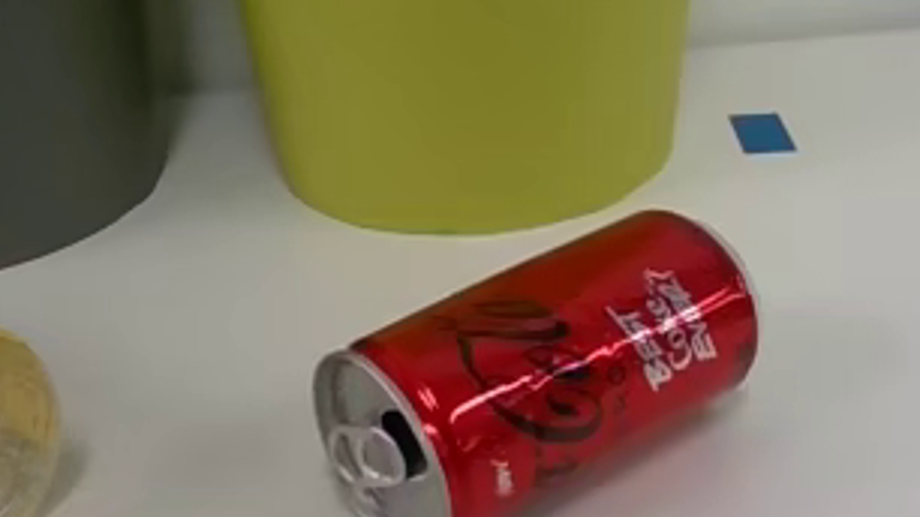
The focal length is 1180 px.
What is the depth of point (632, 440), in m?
0.29
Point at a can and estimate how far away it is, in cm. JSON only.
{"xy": [539, 374], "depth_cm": 26.5}
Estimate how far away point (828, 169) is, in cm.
42.8
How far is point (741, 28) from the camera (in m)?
0.55
